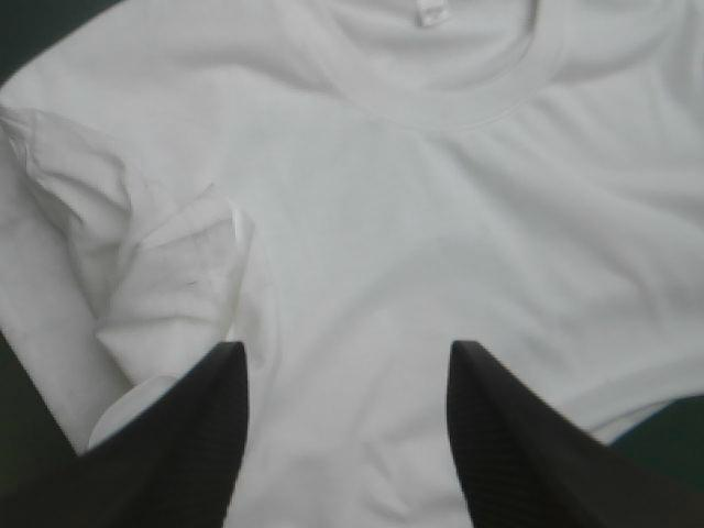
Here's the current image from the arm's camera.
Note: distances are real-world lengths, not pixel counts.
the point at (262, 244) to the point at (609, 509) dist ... 24 centimetres
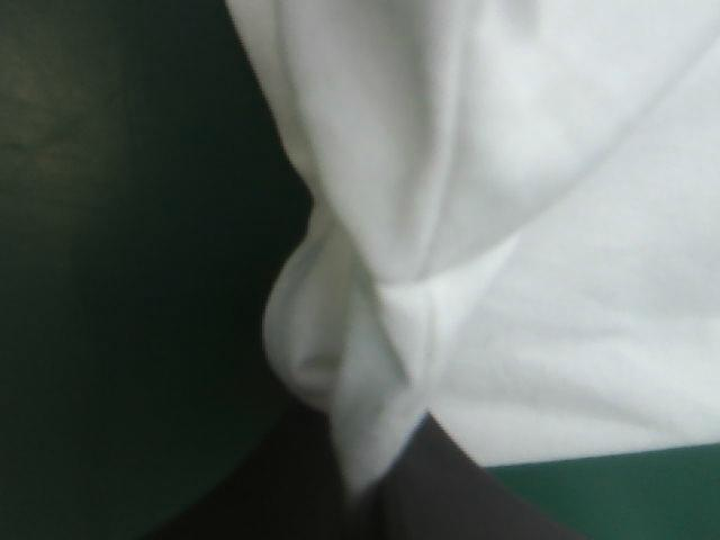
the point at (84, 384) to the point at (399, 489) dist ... 7 centimetres
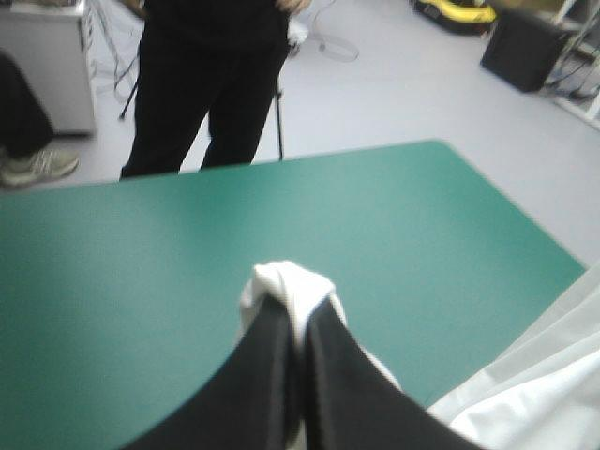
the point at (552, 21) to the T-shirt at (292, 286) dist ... 404 centimetres
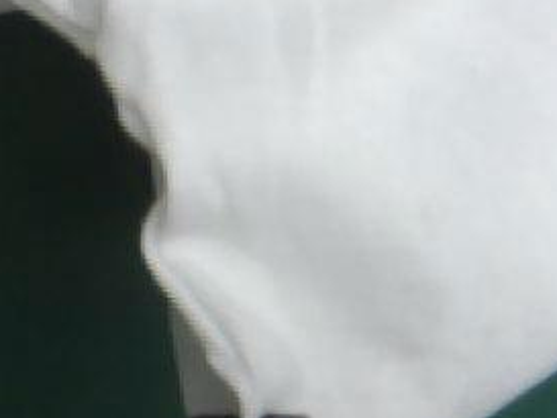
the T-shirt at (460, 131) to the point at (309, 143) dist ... 3 centimetres
